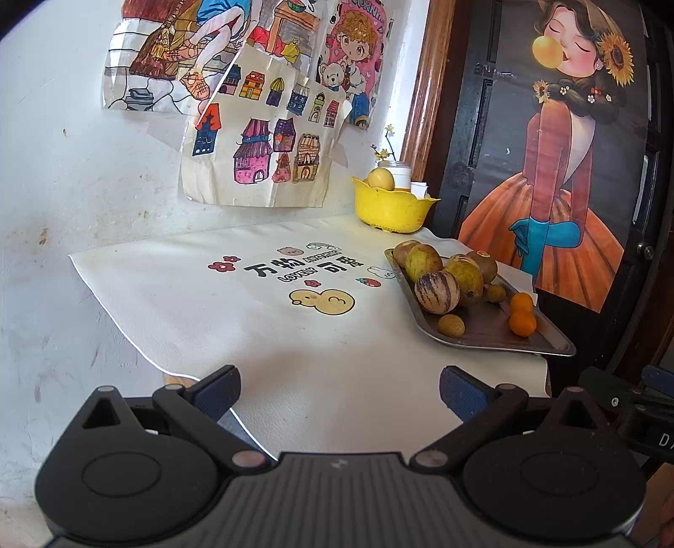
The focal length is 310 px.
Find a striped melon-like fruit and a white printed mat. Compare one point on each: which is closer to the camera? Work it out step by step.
Striped melon-like fruit: pixel (437, 292), depth ~ 31.5 cm
White printed mat: pixel (253, 316), depth ~ 25.9 cm
Compare the depths: 25.9 < 31.5
Closer to the camera: white printed mat
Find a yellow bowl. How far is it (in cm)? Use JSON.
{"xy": [390, 209], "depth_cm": 66.1}
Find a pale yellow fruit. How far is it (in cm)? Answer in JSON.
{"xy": [381, 179], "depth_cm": 63.0}
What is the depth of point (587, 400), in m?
0.07
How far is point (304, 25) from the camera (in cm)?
41.4
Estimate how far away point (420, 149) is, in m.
0.76
